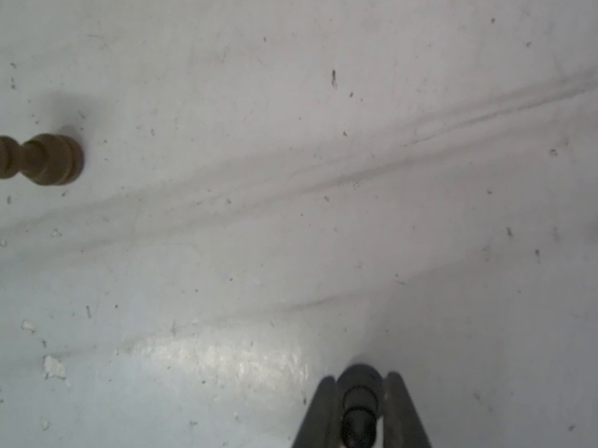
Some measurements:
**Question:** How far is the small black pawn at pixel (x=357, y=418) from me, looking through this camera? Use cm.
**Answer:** In this image, the depth of the small black pawn at pixel (x=357, y=418) is roughly 9.1 cm.

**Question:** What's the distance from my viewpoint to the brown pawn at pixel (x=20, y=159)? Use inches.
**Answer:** The distance from the camera to the brown pawn at pixel (x=20, y=159) is 4.5 in.

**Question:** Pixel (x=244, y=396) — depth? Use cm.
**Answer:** In camera coordinates, pixel (x=244, y=396) has a depth of 12.3 cm.

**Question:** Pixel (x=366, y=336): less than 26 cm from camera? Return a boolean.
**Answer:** True

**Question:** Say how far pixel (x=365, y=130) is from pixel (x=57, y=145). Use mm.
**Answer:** Pixel (x=57, y=145) lies at a distance from pixel (x=365, y=130) of about 93 mm.

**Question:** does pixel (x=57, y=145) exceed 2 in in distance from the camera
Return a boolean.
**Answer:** True

